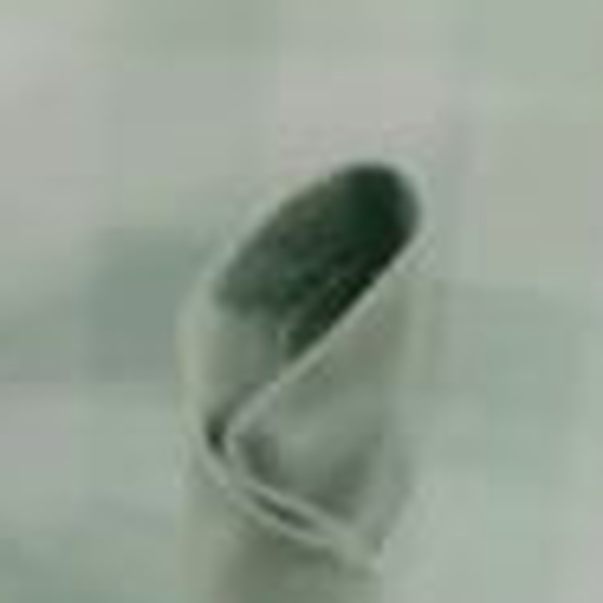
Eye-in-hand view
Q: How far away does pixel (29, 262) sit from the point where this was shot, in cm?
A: Approx. 34.4cm
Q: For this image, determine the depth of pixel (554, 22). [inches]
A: Approx. 11.3in
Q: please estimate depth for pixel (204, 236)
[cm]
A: Approx. 32.4cm
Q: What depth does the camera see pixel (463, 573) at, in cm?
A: Approx. 30.0cm
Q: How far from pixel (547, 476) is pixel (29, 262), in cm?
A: Approx. 13.0cm
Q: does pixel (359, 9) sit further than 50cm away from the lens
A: No
